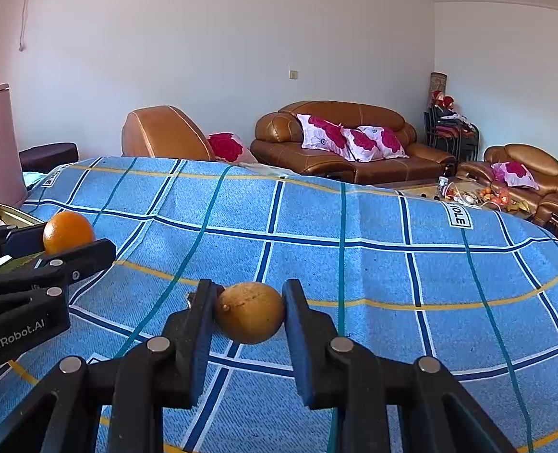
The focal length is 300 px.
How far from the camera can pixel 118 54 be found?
1.837 m

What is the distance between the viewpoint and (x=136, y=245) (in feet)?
0.992

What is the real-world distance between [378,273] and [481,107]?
4224 millimetres

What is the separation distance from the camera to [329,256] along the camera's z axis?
0.305m

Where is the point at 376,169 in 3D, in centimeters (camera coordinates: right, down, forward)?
(82.9, -47.0, 235.9)

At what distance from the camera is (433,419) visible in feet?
0.167

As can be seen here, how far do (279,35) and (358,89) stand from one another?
116.2 centimetres

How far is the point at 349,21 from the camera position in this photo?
268.3 centimetres

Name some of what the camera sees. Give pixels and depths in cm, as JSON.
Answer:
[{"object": "blue checked cloth", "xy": [387, 265], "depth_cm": 29.3}, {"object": "small yellow-brown fruit", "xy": [249, 313], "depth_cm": 10.4}, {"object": "orange fruit", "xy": [68, 232], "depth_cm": 14.3}]

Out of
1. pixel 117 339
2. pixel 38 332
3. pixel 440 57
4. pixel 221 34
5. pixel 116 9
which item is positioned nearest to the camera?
pixel 38 332

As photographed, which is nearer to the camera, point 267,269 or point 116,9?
point 267,269

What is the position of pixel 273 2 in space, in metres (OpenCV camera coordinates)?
(0.011, -2.143, 2.235)

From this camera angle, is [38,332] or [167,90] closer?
[38,332]

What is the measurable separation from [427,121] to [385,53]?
105.9 centimetres

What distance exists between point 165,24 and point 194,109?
824 mm

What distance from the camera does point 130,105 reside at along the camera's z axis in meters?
2.083

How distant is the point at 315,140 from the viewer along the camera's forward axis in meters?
2.338

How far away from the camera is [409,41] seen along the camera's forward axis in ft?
10.418
